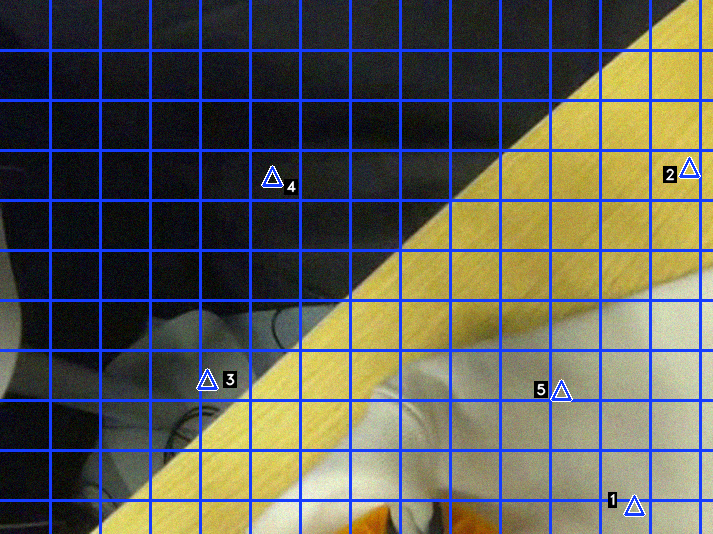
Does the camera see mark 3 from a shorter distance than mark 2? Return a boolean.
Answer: false
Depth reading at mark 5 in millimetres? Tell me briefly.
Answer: That's 154 mm.
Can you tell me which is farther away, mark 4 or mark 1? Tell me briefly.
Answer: mark 4
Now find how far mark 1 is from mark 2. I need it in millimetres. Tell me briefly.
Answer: Somewhere around 150 mm.
